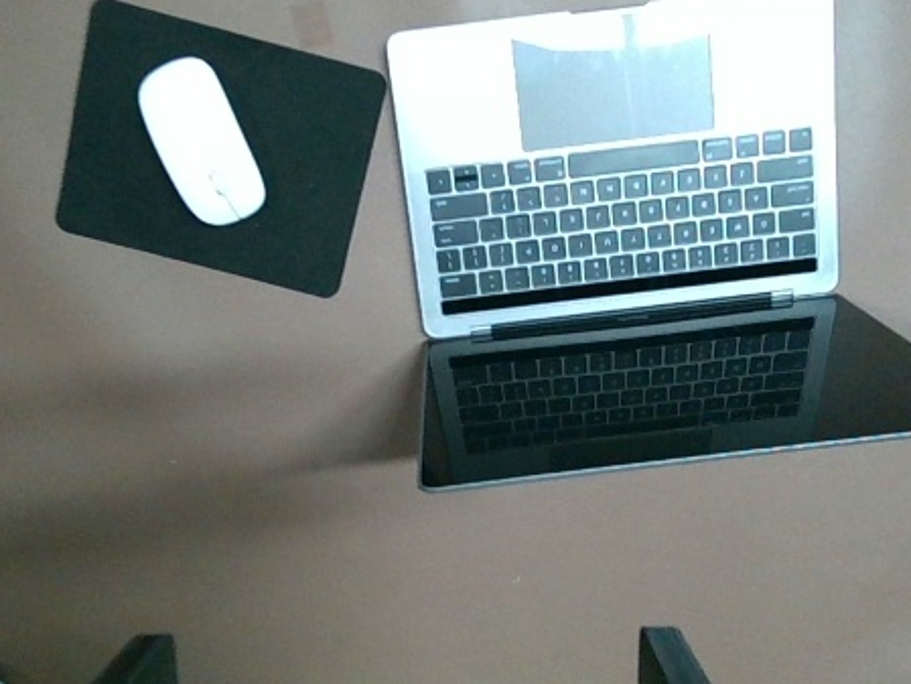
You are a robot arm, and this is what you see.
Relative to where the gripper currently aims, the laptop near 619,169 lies 0.12m to the right and 0.16m up.
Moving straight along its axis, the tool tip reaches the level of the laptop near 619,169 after 0.40m.
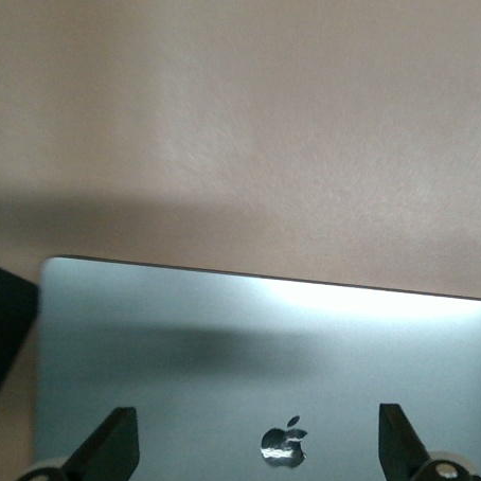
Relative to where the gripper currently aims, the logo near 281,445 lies 0.01m to the right and 0.07m down.
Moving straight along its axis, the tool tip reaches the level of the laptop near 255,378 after 0.09m.
